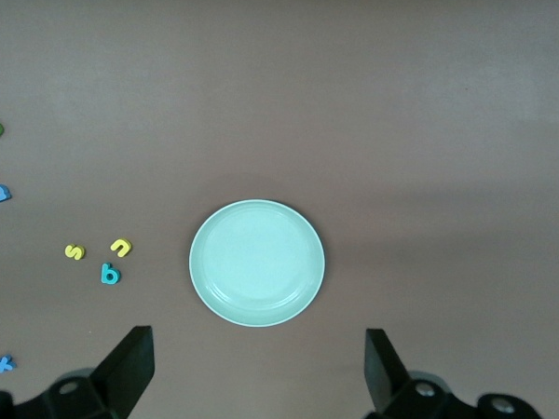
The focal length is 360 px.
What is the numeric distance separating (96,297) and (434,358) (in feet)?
1.820

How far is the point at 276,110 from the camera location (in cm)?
50.7

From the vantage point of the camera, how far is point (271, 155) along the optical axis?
1.707 feet

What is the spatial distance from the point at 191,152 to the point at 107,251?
202 millimetres

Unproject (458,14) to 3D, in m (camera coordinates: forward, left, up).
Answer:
(0.480, -0.245, 0.267)

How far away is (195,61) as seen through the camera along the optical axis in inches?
19.41

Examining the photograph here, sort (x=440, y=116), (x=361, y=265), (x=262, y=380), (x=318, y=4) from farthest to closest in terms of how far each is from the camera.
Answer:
(x=262, y=380)
(x=361, y=265)
(x=440, y=116)
(x=318, y=4)

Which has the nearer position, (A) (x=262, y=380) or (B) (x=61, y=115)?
(B) (x=61, y=115)

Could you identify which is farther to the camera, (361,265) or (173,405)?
(173,405)

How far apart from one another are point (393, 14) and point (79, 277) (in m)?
0.600

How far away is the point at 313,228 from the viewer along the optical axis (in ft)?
1.702

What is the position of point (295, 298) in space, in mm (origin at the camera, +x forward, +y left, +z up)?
(555, -25, -136)

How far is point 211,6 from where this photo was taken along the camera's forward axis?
47.8cm

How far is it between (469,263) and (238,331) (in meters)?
0.378

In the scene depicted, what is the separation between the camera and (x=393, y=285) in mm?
563

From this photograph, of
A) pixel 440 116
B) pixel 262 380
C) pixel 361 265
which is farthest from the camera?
pixel 262 380

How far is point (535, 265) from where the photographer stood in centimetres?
55.6

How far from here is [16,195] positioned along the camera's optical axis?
1.749ft

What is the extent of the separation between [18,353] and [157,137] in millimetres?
425

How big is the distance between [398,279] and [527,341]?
0.817ft

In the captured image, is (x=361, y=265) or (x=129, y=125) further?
(x=361, y=265)

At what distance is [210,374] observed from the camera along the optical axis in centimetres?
59.8

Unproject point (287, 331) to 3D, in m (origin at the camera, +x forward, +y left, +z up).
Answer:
(0.581, -0.013, -0.195)
